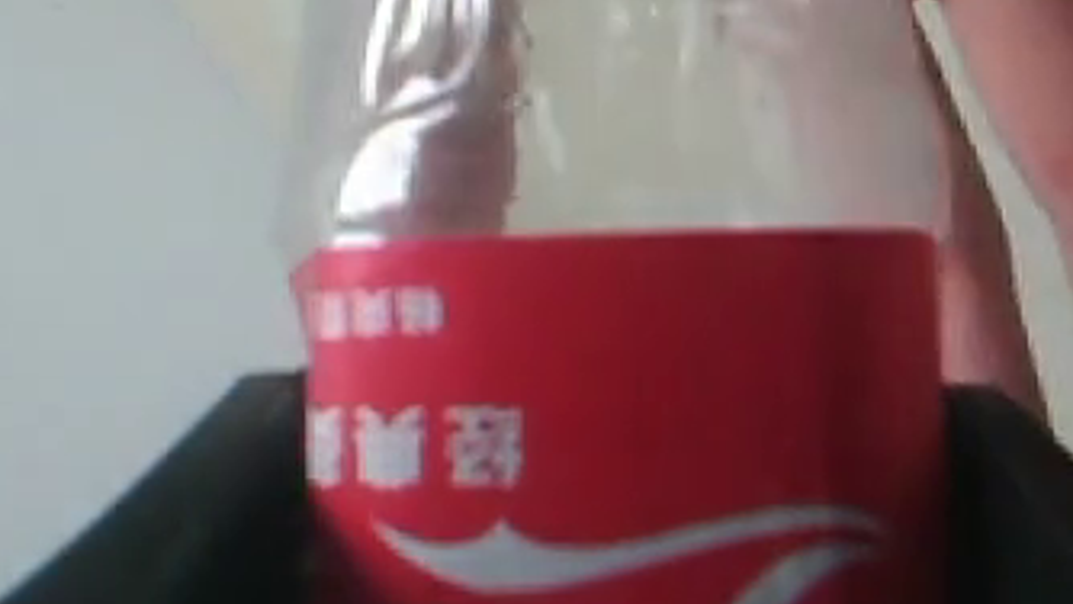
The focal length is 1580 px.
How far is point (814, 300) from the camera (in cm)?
9.6
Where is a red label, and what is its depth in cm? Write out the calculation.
Pixel: (624, 473)
Opposite edges: (316, 573), (933, 573)
Size in the image = 933 − 316 = 617 px
True size ≈ 3.8 cm
Distance = focal length × true size ÷ size in the image = 1580 × 3.8 ÷ 617 = 9.7 cm
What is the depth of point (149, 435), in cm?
47.6
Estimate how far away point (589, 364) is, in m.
0.092
